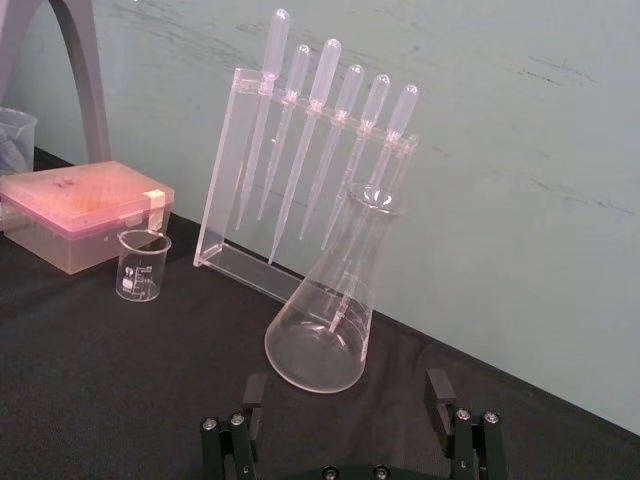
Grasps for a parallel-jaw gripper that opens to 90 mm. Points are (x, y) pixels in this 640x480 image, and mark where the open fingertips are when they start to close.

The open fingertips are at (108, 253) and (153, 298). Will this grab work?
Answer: Yes

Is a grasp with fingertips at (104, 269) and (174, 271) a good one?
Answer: Yes

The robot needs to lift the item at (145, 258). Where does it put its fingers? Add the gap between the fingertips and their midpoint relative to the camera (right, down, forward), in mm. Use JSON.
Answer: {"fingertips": [[99, 267], [178, 274]], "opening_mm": 61, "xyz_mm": [-153, 21, 326]}

